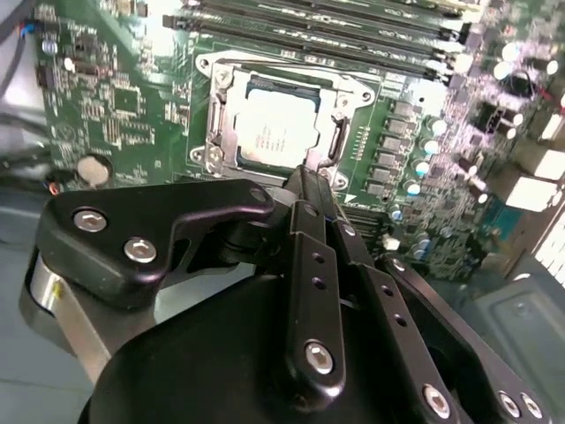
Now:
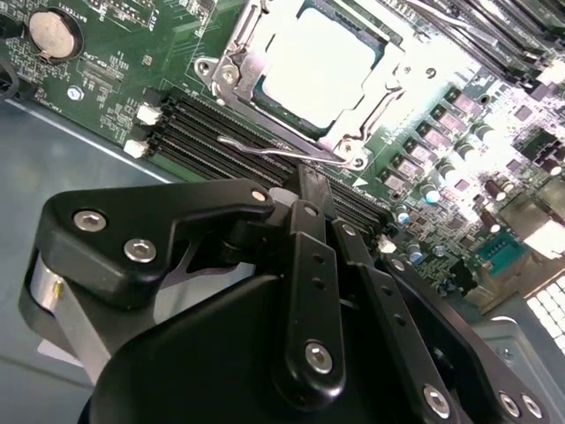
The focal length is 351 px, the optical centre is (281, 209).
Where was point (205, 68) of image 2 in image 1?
[198, 155]
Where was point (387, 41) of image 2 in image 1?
[319, 89]
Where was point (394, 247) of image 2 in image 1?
[397, 243]
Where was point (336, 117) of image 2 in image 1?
[305, 155]
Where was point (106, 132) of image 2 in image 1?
hidden
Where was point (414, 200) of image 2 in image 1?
[403, 197]
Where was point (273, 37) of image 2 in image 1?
[235, 117]
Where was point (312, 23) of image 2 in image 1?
[259, 98]
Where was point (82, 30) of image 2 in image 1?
[110, 160]
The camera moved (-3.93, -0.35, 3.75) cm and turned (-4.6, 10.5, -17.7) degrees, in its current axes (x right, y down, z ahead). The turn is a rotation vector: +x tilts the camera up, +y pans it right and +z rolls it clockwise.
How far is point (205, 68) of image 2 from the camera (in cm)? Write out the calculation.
Match in image 1: (198, 155)
Lens distortion: small
Without the rotation = (198, 155) rotated by (4.6, -10.5, 17.7) degrees = (152, 87)
Parallax in x = 152 - 205 = -53 px
Pixels from centre = 152 - 281 = -129 px
Depth = (focal length * move right - pixels from centre * move ahead) / parallax = (351 * (-3.93) - (-129) * 3.75) / (-53) = (-1379.43 - (-483.75)) / (-53) = -895.68 / (-53) = 16.9 cm
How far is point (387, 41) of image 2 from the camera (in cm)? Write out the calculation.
Match in image 1: (319, 89)
Lens distortion: small
Without the rotation = (319, 89) rotated by (4.6, -10.5, 17.7) degrees = (295, 67)
Parallax in x = 295 - 387 = -92 px
Pixels from centre = 295 - 281 = 14 px
Depth = (focal length * move right - pixels from centre * move ahead) / parallax = (351 * (-3.93) - 14 * 3.75) / (-92) = (-1379.43 - 52.5) / (-92) = -1431.93 / (-92) = 15.6 cm
